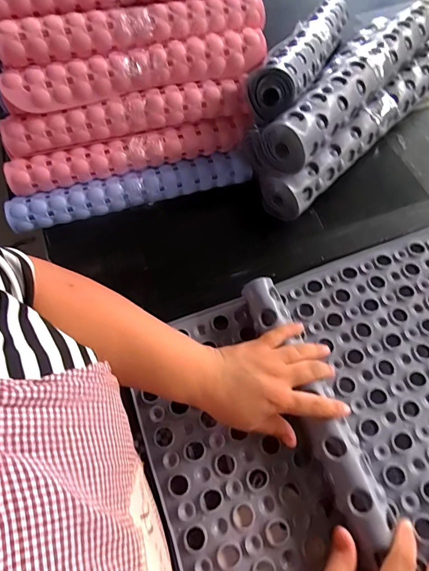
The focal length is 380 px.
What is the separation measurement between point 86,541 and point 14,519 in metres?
0.046

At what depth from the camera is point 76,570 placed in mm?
204

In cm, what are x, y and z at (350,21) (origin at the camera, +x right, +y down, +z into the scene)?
(30.4, -59.1, 83.9)

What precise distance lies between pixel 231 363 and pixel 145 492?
148 millimetres

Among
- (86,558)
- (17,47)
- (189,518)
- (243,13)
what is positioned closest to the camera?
(86,558)

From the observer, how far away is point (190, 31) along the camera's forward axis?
0.526 metres

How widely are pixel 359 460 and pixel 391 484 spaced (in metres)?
0.058

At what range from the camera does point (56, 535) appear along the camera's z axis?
20.2 centimetres

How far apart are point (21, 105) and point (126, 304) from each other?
0.323m

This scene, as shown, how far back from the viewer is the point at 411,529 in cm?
38.8

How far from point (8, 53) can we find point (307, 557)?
687mm

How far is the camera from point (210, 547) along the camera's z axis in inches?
16.23

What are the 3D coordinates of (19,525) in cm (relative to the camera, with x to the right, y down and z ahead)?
(-9.4, 11.5, 18.9)

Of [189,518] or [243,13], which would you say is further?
[243,13]

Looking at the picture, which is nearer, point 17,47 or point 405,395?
point 405,395

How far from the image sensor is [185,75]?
0.535 meters

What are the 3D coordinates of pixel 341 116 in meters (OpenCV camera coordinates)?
(0.171, -0.230, 0.514)

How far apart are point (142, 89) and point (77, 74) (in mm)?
88

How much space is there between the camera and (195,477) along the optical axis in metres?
0.439

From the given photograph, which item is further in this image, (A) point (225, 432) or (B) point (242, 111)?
(B) point (242, 111)

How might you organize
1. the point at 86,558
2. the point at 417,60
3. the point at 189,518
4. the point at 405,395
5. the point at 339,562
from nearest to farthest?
the point at 86,558 → the point at 405,395 → the point at 339,562 → the point at 189,518 → the point at 417,60

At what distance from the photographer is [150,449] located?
1.495 ft

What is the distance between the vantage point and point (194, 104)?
0.541 meters
